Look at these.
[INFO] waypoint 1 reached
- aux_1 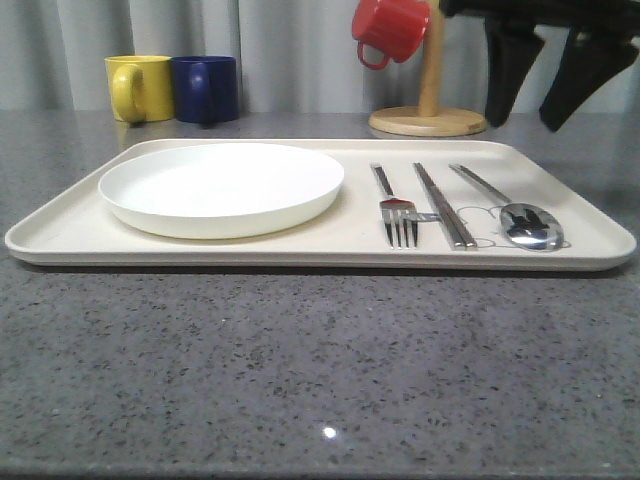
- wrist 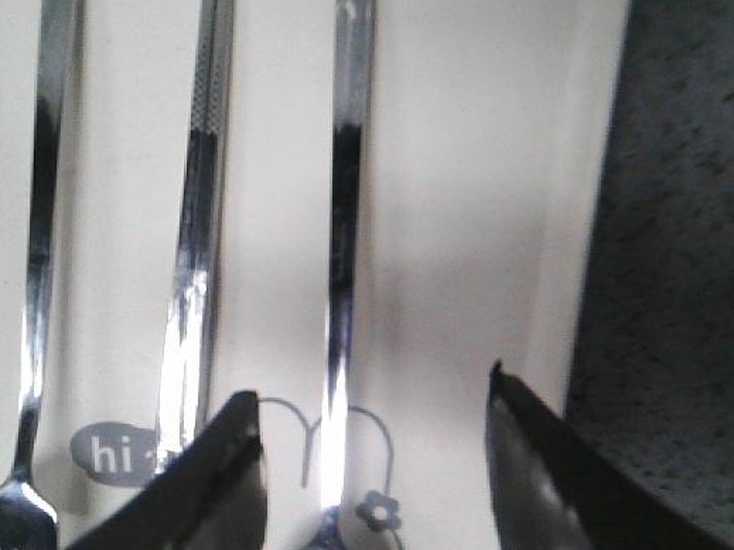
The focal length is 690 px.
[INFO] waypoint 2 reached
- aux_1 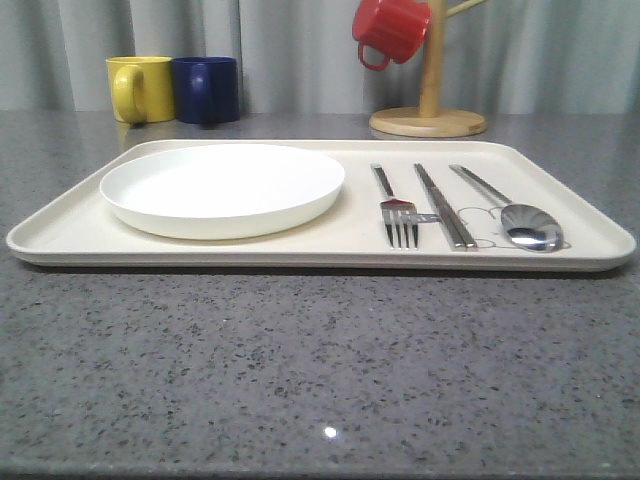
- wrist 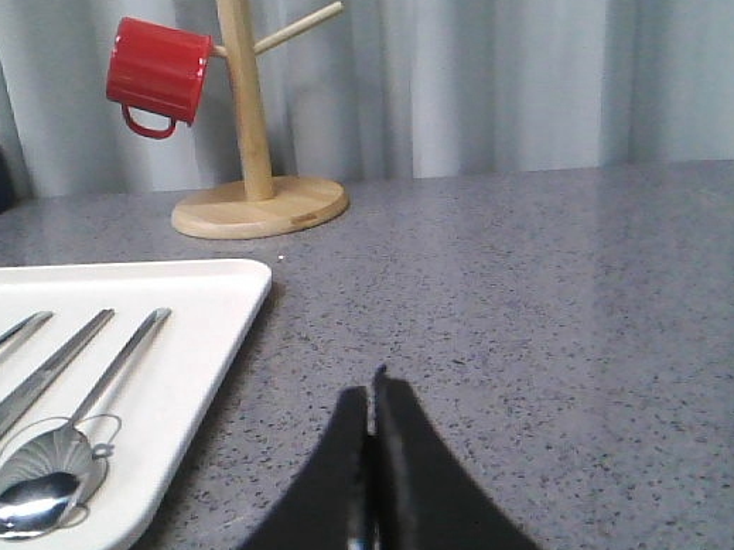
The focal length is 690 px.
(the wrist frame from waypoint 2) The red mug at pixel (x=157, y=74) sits 50.7 centimeters from the camera.
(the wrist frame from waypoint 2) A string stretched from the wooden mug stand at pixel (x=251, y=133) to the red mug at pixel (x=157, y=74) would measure 9.0 centimeters.
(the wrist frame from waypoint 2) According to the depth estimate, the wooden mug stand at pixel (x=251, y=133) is 56.8 centimeters from the camera.
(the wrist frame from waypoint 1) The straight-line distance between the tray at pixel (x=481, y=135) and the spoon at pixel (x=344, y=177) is 3.6 centimeters.
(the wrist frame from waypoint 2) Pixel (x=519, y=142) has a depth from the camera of 66.2 centimeters.
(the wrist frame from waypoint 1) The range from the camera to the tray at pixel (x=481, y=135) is 17.4 centimeters.
